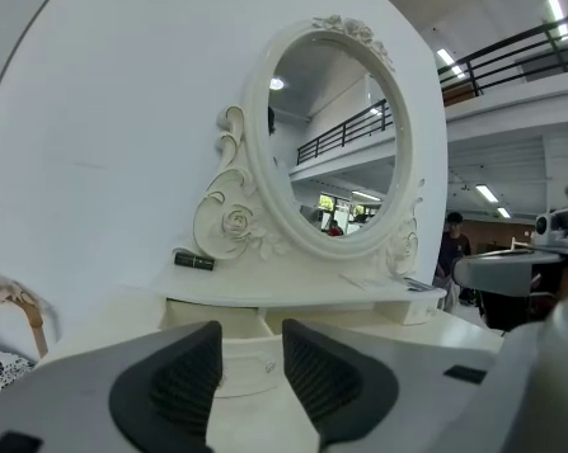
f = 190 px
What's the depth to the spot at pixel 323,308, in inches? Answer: roughly 17.5 inches
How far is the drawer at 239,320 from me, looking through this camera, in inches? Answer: roughly 10.7 inches
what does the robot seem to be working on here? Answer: handling something at a dressing table
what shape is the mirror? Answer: it's an oval, standing upright.
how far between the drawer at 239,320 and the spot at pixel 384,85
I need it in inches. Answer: roughly 29.6 inches
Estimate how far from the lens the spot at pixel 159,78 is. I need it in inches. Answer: roughly 11.0 inches
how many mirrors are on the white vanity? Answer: just one
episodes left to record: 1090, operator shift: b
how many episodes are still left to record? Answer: 1090 episodes
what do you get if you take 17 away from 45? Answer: 45 minus 17 is 28.
